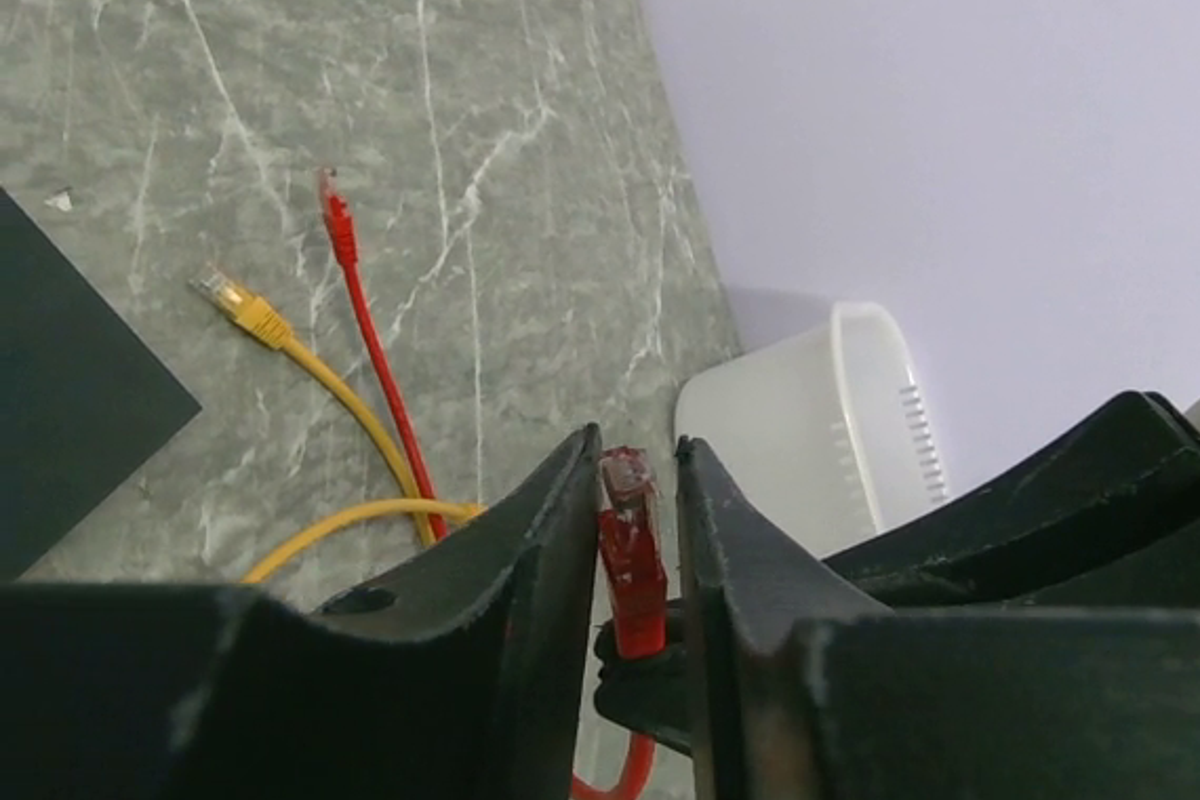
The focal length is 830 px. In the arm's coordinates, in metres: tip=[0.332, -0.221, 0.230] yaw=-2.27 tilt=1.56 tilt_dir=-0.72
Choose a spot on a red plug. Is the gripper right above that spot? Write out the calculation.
Red plug: pixel (628, 540)
Going straight down, the gripper lands at: (15, 642)
Gap right in the picture: about -0.003 m
Gap up in the picture: about -0.020 m, after correcting for the viewing angle (in raw pixels, the point is above the landing spot)
Picture right, in the arm's axes = (cos(yaw), sin(yaw)) = (cos(-2.27), sin(-2.27)) = (-0.644, -0.765)
Picture up, in the arm's axes = (-sin(yaw), cos(yaw)) = (0.765, -0.644)
Move = gap right * picture right + gap up * picture up = -0.003 * (-0.644, -0.765) + (-0.020) * (0.765, -0.644) = (-0.013, 0.015) m
Target = tip + move = (0.332, -0.221) + (-0.013, 0.015) = (0.319, -0.206) m
Length of the move = sqrt((-0.013)^2 + 0.015^2) = 0.01985 m
Lined up (within 0.02 m)? 0.01985 < 0.02, so yes
